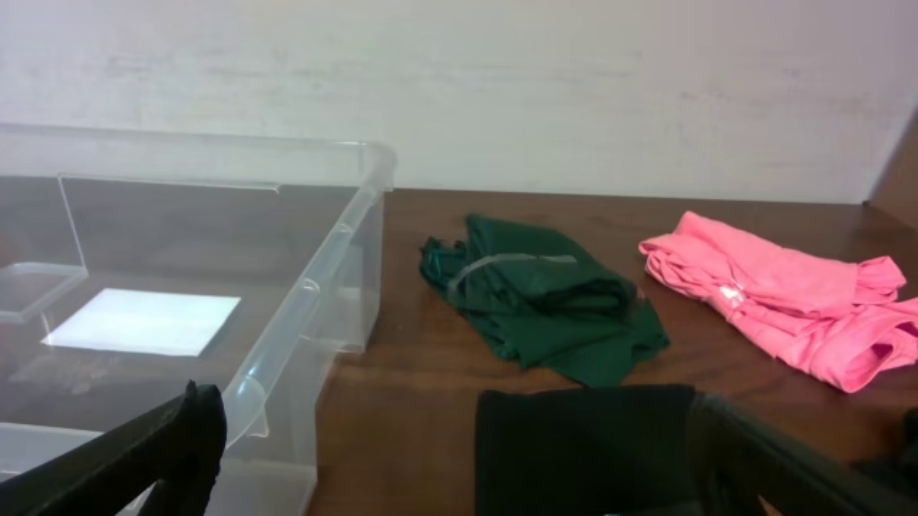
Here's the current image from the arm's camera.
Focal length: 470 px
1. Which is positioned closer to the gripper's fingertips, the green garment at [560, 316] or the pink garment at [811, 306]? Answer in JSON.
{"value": "green garment"}
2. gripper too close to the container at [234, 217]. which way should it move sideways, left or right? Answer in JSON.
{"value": "right"}
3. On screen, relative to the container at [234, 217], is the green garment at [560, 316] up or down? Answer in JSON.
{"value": "down"}
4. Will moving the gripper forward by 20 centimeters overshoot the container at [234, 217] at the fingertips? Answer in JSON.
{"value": false}
